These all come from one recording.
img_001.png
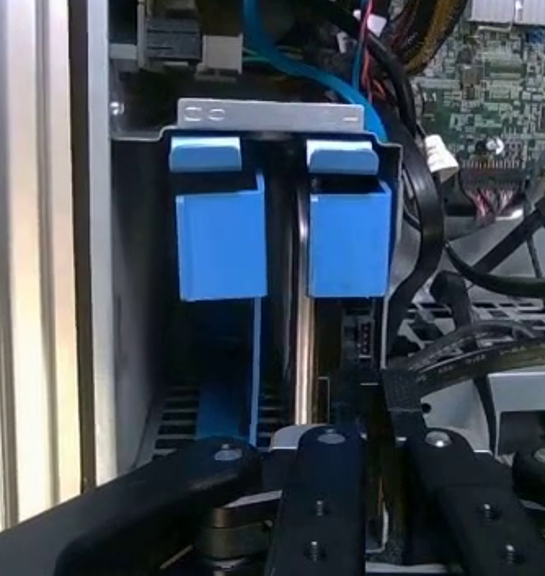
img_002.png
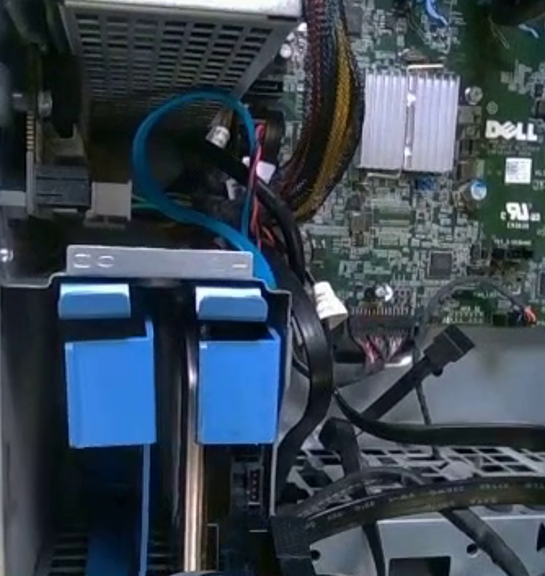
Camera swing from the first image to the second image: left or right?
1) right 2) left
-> 1
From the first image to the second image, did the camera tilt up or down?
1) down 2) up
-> 2
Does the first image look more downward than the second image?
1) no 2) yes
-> 2
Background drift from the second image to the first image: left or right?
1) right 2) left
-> 1
